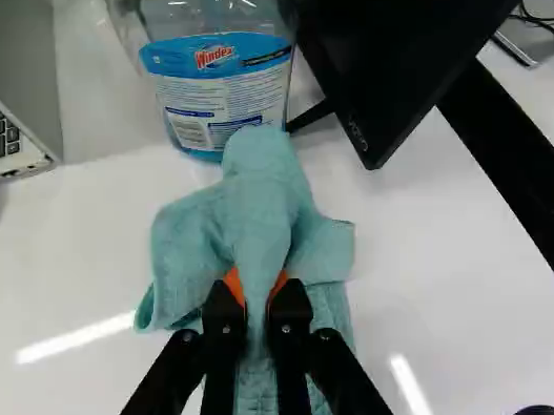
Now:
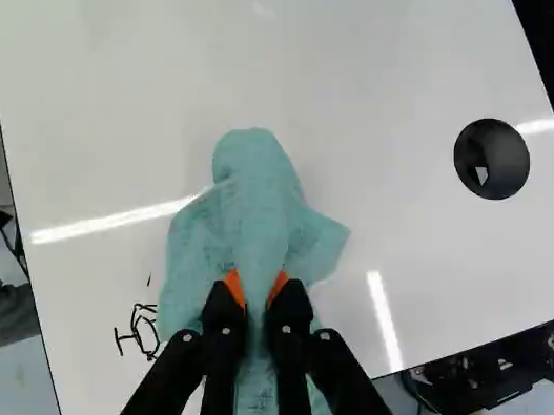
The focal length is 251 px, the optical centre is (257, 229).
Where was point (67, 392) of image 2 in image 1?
out of view
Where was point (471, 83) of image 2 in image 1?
[493, 355]
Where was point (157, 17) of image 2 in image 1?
[56, 320]
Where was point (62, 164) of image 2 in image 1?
out of view
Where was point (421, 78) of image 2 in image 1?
[422, 362]
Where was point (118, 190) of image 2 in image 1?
out of view
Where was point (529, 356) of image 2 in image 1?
out of view
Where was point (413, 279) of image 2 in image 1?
out of view
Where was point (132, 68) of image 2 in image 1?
[18, 404]
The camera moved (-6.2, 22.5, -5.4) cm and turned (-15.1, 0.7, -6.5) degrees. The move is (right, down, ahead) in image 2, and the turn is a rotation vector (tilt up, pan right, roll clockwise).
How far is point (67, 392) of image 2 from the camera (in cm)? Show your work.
Same point in image 1: out of view, so can't triangulate
Depth by eye ≈ 23.7 cm
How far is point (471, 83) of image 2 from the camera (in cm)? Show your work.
Same point in image 1: (493, 355)
Lens distortion: too large to triangulate
Depth by eye ≈ 26.8 cm
